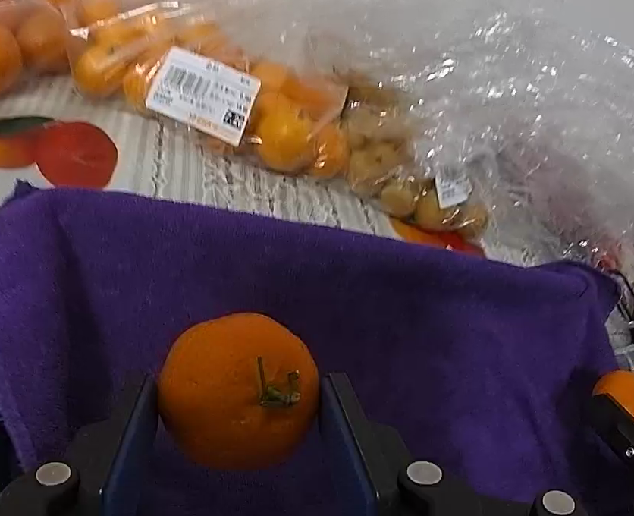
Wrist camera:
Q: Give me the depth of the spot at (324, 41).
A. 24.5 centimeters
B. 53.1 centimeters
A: A
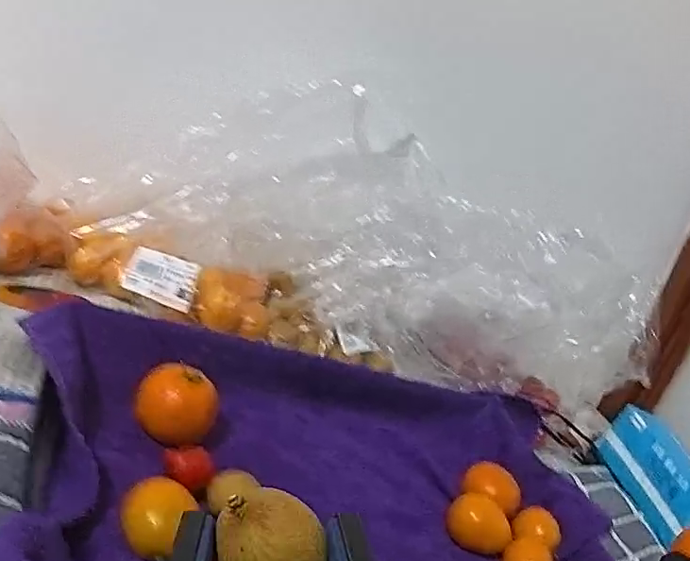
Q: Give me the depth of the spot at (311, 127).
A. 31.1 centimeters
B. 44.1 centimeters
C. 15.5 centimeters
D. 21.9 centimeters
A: B
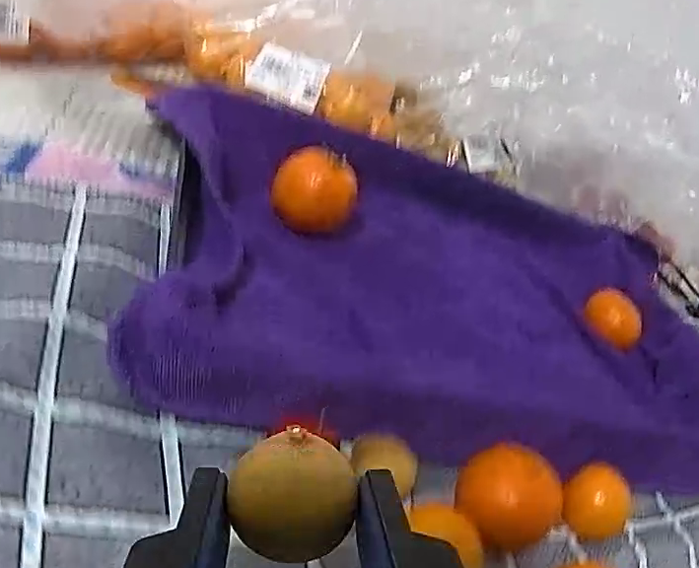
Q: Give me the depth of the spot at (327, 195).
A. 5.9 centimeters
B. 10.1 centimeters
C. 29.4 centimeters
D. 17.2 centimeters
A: C
